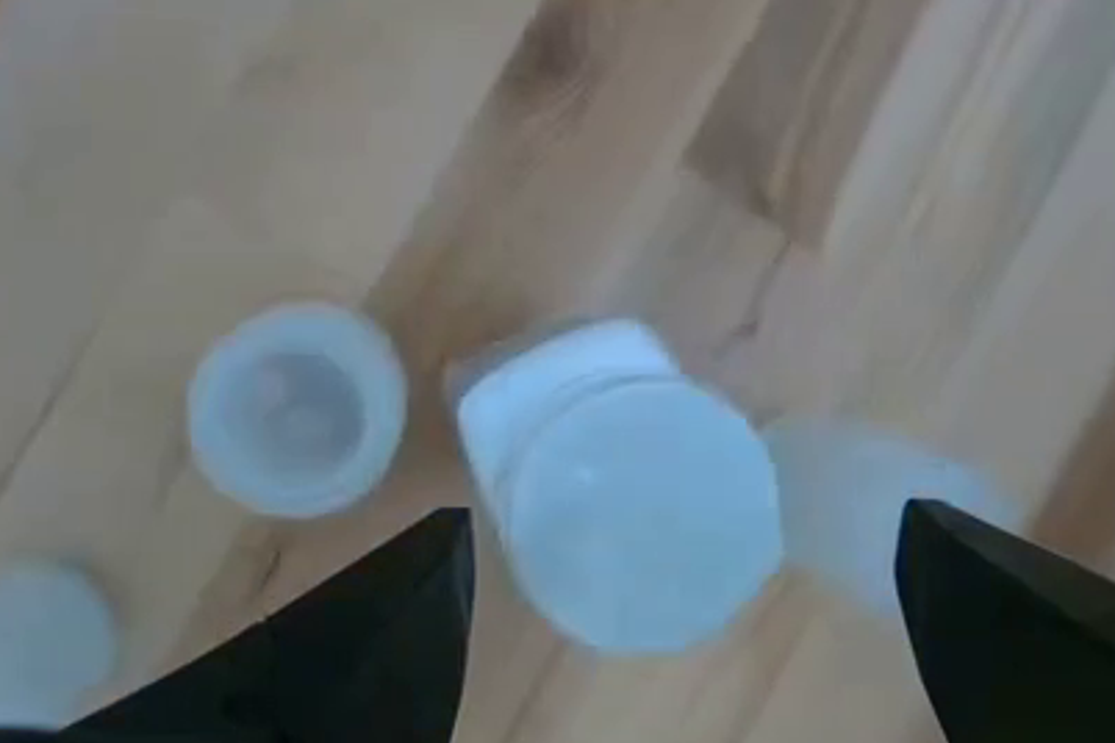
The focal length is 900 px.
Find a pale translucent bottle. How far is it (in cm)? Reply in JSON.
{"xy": [295, 406], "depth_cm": 13.6}
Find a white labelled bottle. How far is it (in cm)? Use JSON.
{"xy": [619, 511], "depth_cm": 12.6}
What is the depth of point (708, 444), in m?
0.13
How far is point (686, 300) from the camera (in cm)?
21.1
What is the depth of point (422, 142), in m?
0.19
